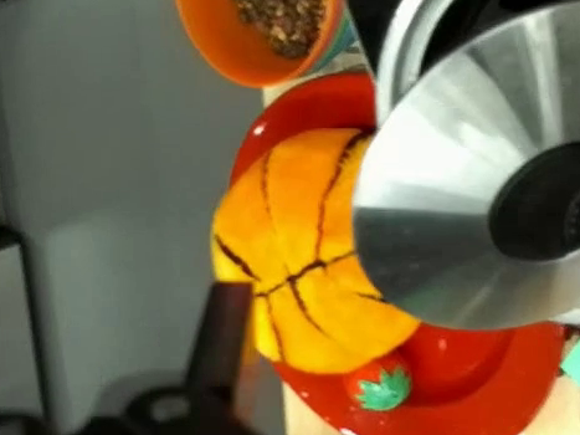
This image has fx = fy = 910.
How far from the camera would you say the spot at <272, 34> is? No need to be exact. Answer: 56 centimeters
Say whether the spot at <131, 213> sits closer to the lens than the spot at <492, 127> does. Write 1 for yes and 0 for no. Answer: 0
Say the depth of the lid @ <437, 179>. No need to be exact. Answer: 21 centimeters
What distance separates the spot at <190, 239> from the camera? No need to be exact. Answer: 233 centimeters
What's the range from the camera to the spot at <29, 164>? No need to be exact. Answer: 271 centimeters
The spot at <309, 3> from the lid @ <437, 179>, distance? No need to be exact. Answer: 34 centimeters
